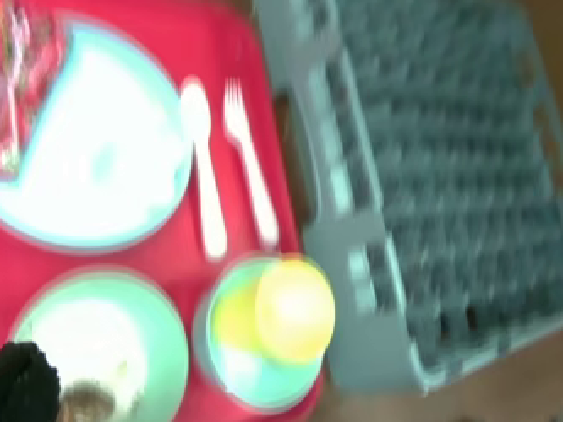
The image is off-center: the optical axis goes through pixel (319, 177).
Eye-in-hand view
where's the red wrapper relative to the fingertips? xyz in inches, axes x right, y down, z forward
[-8.5, -5.5, 12.1]

